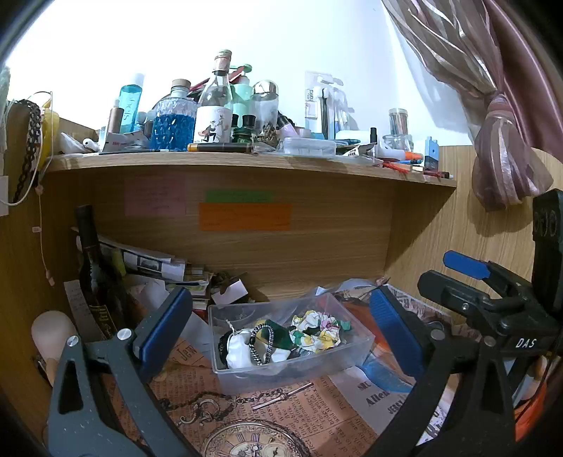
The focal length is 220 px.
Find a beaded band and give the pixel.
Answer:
[262, 343]

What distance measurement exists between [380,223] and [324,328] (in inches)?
15.17

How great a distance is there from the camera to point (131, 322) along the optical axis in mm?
245

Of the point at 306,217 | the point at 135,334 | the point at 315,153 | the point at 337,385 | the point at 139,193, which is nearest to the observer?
the point at 135,334

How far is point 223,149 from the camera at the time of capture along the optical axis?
0.753ft

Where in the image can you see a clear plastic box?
[337, 366]

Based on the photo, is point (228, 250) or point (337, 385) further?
point (228, 250)

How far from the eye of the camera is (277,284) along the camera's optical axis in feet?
1.74

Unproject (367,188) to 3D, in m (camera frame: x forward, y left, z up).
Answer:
(0.540, -0.231, 0.102)

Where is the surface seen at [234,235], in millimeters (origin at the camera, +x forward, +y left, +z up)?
(474, 103, -19)

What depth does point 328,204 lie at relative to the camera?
520mm

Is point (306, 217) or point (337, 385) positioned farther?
point (306, 217)

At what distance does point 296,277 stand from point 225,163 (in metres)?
0.38

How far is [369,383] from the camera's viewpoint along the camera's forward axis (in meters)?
0.27

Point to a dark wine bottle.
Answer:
(93,266)

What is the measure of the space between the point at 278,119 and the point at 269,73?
0.19 meters

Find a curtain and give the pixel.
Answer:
(493, 123)

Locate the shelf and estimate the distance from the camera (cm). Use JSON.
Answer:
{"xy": [246, 160], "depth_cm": 23.8}

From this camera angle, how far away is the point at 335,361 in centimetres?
28.8

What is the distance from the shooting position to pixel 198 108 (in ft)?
0.80

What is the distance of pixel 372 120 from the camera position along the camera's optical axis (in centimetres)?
52.0

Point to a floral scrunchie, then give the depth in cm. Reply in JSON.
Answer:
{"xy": [318, 332], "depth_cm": 31.0}

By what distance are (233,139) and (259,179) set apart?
17.7 cm
